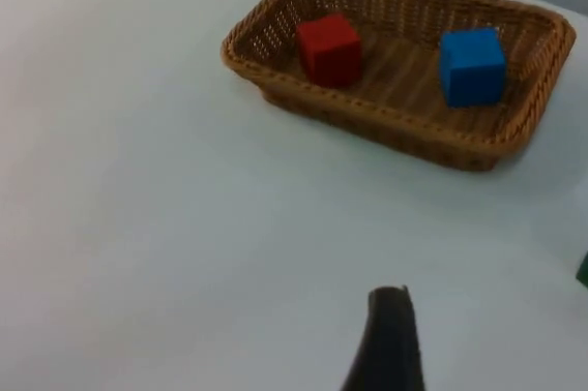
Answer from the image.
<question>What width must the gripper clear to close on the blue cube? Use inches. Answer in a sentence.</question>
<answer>The real width of the blue cube is roughly 2.3 inches.</answer>
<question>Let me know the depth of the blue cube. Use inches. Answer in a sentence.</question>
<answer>The estimated depth of the blue cube from the camera is 21.9 inches.</answer>
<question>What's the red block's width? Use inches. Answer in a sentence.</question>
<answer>The red block has a width of 2.4 inches.</answer>
